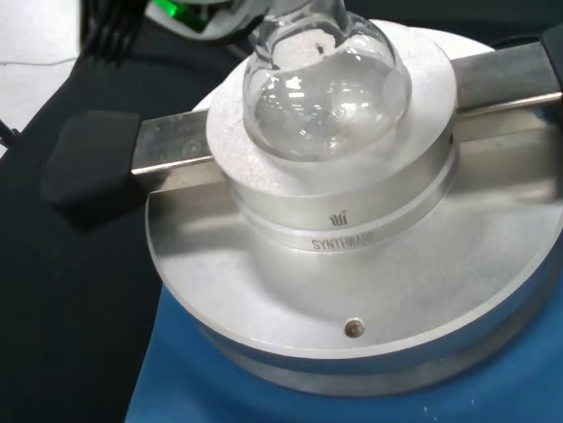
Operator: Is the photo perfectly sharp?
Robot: No, it's a little soft
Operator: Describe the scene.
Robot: A clear round glass flask sits in a silver metal block marked with lettering, on top of a wide metal disc. Metal arms with black ends stick out from either side of the block, and there is a blue surface below. Part of a white device with a green glow shows at the top.
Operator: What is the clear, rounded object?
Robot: A glass flask
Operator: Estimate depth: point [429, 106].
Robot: Close to 17.7 centimetres.
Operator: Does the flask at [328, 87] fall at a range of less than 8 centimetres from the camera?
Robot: No
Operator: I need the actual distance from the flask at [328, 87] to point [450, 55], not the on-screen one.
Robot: They're about 7.4 centimetres apart.
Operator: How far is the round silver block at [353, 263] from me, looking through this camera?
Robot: Maybe 18.5 centimetres.
